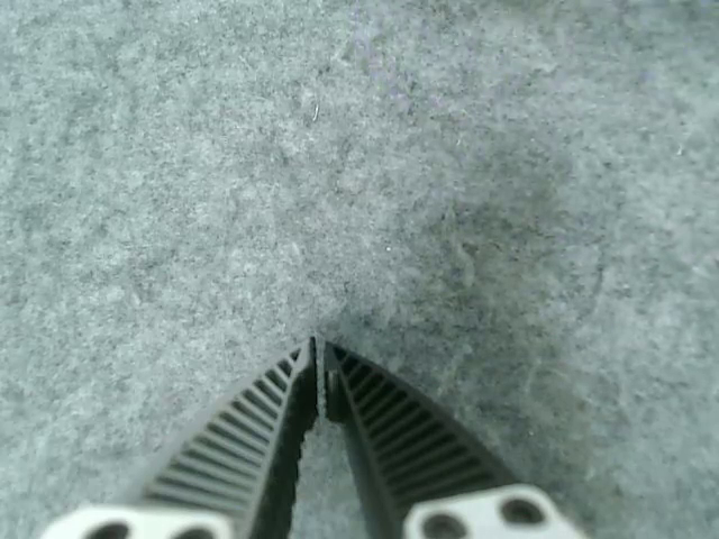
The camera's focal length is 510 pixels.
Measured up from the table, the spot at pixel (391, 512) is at 76 mm.
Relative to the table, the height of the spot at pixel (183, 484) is 69 mm.
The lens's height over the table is 155 mm.
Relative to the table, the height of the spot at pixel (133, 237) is 0 mm.
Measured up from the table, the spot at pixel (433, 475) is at 69 mm.
